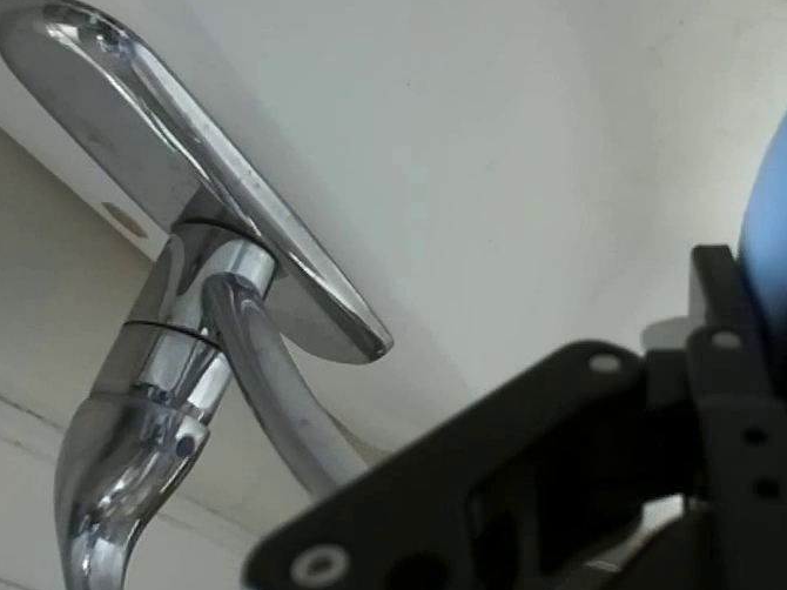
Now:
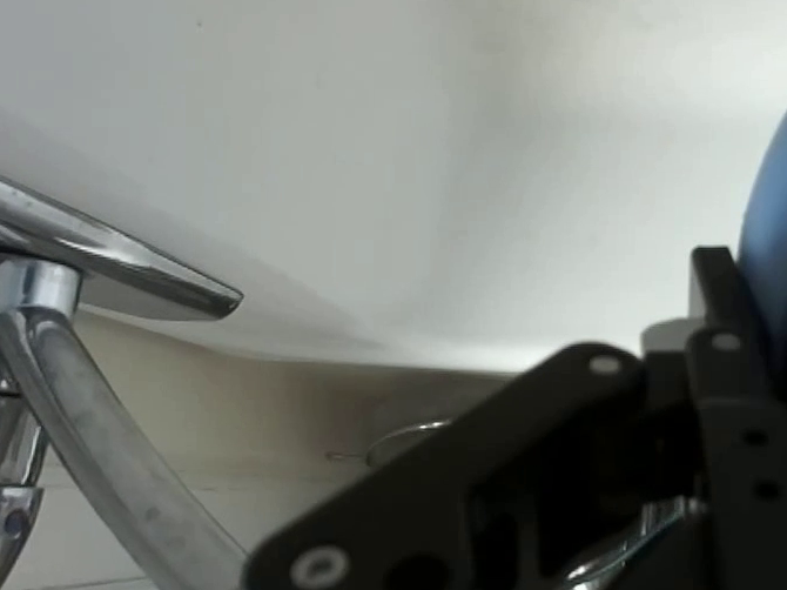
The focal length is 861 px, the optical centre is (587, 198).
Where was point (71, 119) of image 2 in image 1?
[302, 124]
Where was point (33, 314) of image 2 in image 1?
[239, 290]
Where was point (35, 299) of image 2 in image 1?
[241, 269]
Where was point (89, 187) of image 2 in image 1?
[301, 188]
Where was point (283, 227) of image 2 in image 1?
[438, 286]
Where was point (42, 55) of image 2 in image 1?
[296, 67]
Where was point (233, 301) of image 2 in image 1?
[383, 346]
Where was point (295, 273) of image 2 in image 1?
[440, 335]
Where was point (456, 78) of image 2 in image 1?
[604, 200]
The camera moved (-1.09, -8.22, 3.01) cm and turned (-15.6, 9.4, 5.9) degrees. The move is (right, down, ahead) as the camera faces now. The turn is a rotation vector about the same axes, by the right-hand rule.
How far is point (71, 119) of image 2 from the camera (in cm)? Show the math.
Match in image 1: (302, 124)
Lens distortion: small
With the camera's turn undone = (302, 124) rotated by (15.6, -9.4, -5.9) degrees = (90, -97)
Parallax in y = -97 − 119 = -216 px
Pixels from centre = -97 − 198 = -295 px
Depth = (focal length × move down − pixels from centre × move ahead) / parallax = (861 × (-8.22) − (-295) × 3.01) / (-216) = (-7077.42 − (-887.95)) / (-216) = -6189.47 / (-216) = 28.7 cm
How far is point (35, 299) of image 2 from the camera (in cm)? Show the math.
Match in image 1: (241, 269)
Lens distortion: small
With the camera's turn undone = (241, 269) rotated by (15.6, -9.4, -5.9) degrees = (57, 75)
Parallax in y = 75 − 299 = -224 px
Pixels from centre = 75 − 198 = -123 px
Depth = (focal length × move down − pixels from centre × move ahead) / parallax = (861 × (-8.22) − (-123) × 3.01) / (-224) = (-7077.42 − (-370.23)) / (-224) = -6707.19 / (-224) = 29.9 cm
